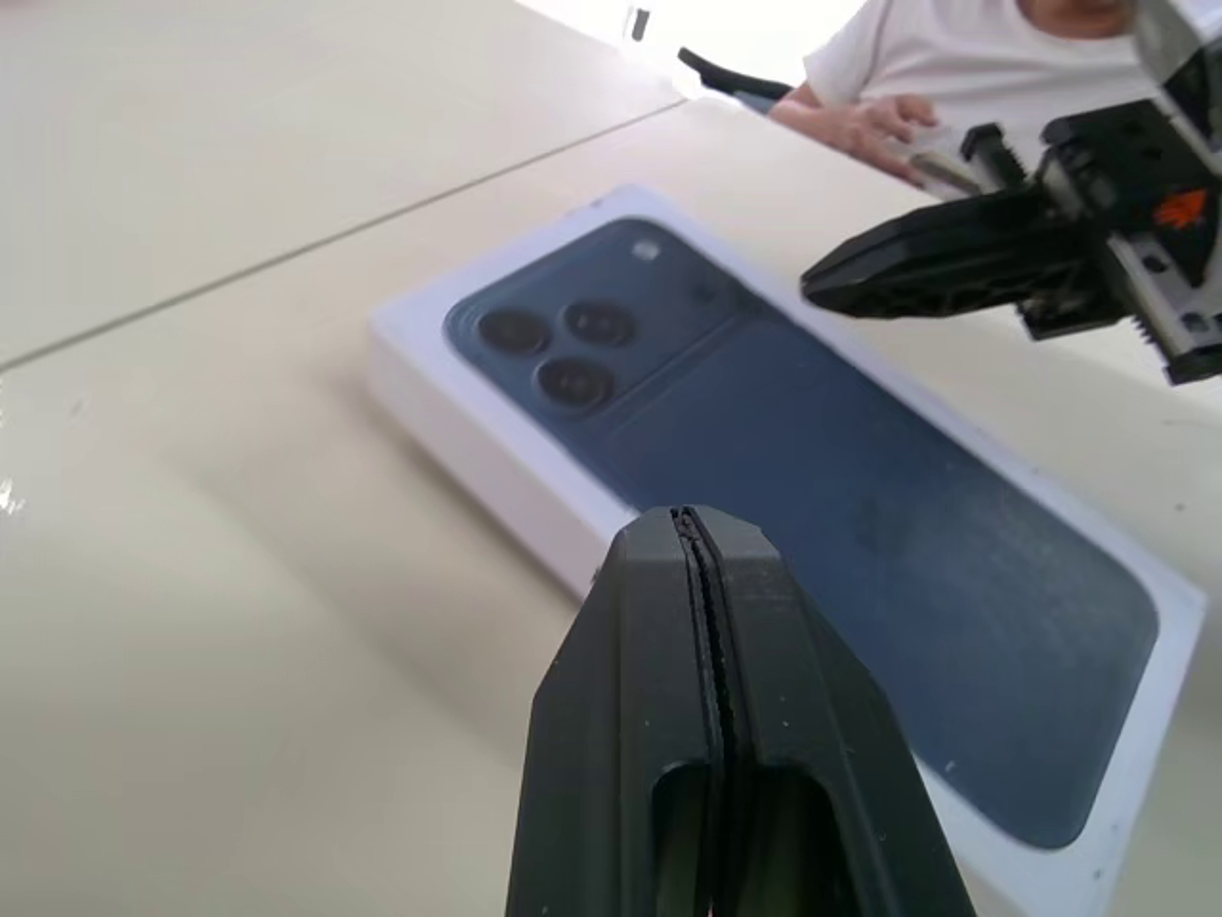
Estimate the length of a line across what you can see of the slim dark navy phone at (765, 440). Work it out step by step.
True span ≈ 17.2 cm
Edge pixels: (551, 254), (1114, 744)
Span in pixels = sqrt((1114 - 551)^2 + (744 - 254)^2) = 746 px
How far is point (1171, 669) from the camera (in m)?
0.176
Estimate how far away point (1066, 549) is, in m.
0.181
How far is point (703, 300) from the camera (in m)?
0.209
